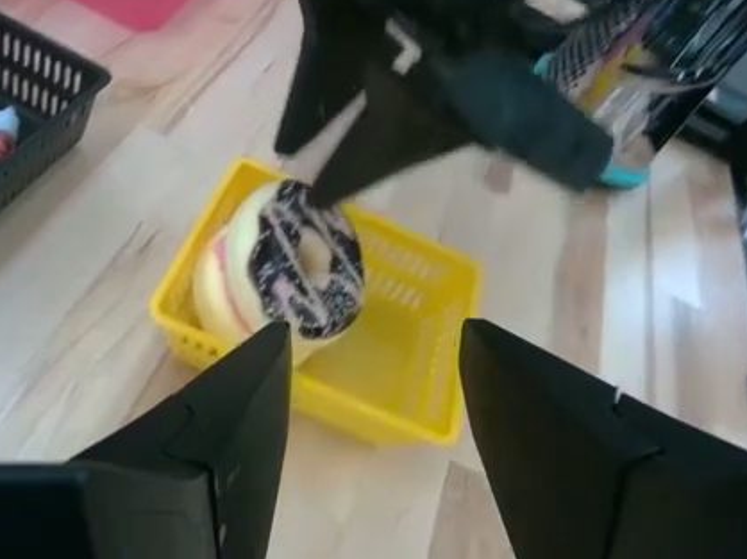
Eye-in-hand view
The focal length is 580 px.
Along the tool axis, the yellow basket at x=376, y=383 sits beyond the tool tip by 0.19 m.
The up/down move of the end effector in its own frame that lines it up with the yellow basket at x=376, y=383 is 0.13 m down.
